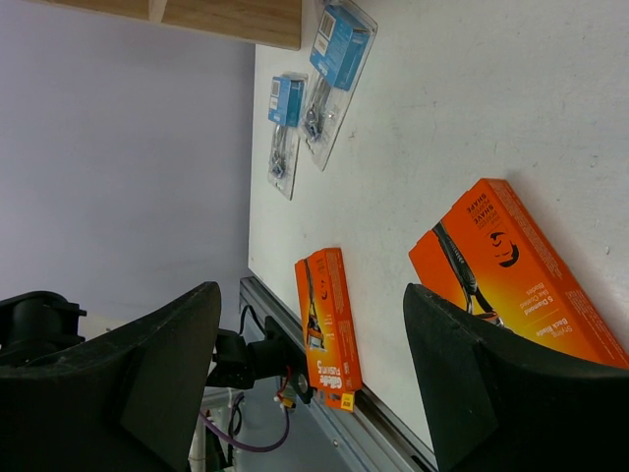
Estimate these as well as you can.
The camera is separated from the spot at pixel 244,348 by 63.6 cm.
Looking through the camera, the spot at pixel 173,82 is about 76.4 cm away.
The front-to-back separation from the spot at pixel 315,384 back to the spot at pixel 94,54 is 17.3 cm.
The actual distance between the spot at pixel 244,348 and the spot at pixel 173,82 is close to 53.2 cm.
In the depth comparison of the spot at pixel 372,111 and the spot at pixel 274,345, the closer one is the spot at pixel 372,111.
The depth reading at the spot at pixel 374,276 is 43.4 cm.
